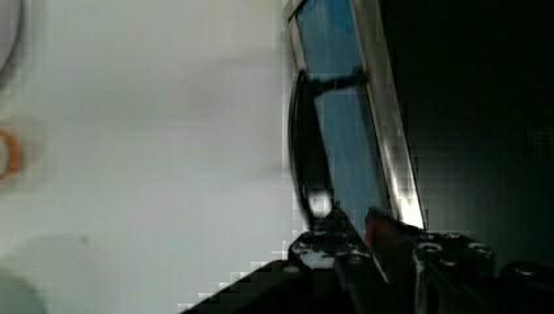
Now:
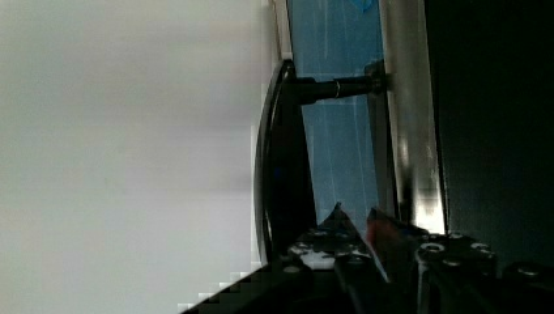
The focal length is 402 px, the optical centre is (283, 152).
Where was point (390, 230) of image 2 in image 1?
on the gripper
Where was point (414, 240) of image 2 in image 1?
on the gripper
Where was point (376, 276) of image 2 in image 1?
on the gripper
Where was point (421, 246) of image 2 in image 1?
on the gripper
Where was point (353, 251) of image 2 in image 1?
on the gripper
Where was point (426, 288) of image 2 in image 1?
on the gripper
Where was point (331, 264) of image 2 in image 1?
on the gripper
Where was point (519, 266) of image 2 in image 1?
on the gripper
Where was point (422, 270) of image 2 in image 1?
on the gripper
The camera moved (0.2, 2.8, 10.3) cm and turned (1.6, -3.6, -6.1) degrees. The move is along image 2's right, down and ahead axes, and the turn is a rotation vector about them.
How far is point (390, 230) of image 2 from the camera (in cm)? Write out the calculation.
Same point in image 1: it moves with the camera, so can't triangulate
Depth ≈ 14.4 cm
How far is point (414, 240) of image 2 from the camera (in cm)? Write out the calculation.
Same point in image 1: it moves with the camera, so can't triangulate
Depth ≈ 13.3 cm
